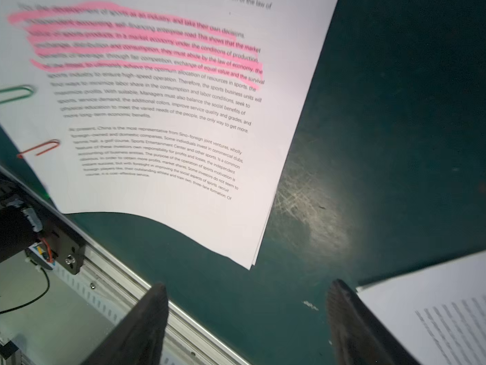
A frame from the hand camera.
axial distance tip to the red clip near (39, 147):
21.4 cm
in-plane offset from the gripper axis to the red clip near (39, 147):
26.8 cm left and 2.8 cm down
